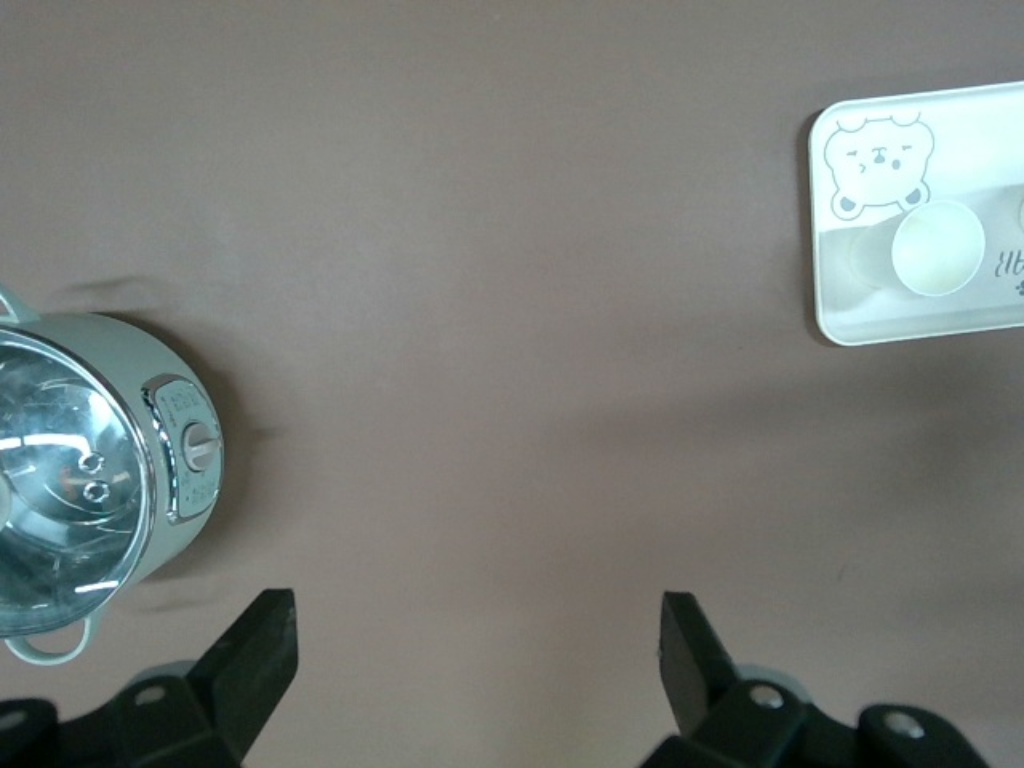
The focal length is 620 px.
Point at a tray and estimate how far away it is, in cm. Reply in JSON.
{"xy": [890, 156], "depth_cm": 56.8}
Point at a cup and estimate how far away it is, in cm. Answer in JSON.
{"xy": [925, 252], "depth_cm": 50.2}
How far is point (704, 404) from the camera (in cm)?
59.9
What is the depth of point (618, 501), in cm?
61.0
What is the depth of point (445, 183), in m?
0.56
